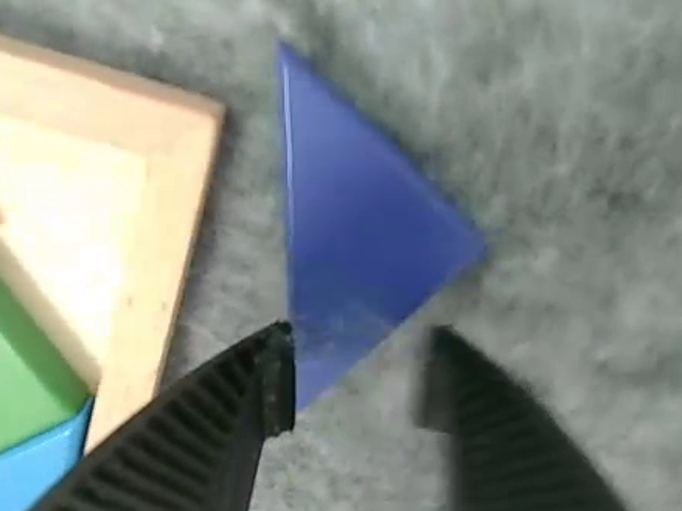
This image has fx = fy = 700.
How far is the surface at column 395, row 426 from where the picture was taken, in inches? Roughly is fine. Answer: 6 in
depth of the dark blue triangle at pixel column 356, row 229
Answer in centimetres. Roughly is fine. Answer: 12 cm
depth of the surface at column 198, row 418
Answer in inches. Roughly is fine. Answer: 4 in
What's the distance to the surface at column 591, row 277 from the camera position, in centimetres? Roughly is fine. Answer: 14 cm
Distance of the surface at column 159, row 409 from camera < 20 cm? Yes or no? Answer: yes
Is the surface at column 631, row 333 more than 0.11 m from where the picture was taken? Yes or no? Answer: yes
